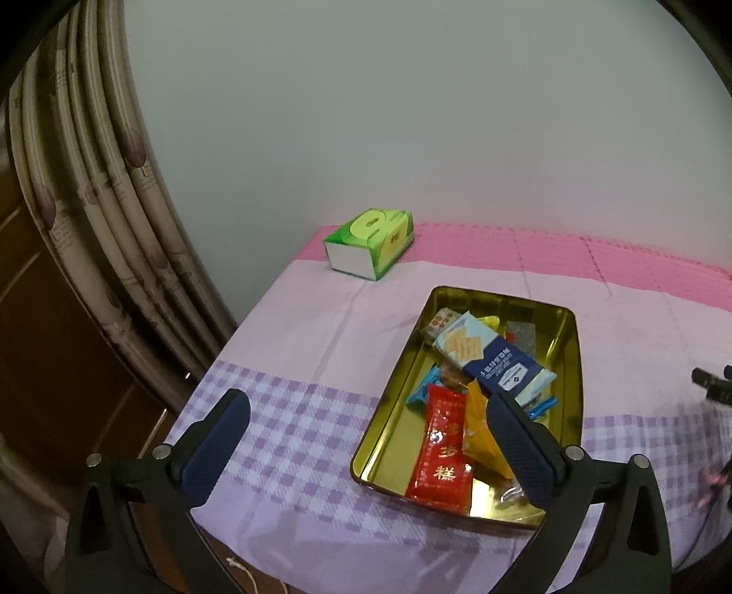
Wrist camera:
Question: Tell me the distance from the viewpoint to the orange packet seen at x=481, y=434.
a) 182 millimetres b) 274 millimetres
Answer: a

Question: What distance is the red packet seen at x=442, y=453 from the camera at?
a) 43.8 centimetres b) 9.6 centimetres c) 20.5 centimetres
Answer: c

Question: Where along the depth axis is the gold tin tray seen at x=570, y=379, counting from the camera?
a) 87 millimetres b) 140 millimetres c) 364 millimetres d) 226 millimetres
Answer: d

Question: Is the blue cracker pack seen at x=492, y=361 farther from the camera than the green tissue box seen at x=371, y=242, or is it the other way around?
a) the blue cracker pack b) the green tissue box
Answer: b

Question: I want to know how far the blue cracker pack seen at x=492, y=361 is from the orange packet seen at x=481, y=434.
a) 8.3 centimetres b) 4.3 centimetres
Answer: a

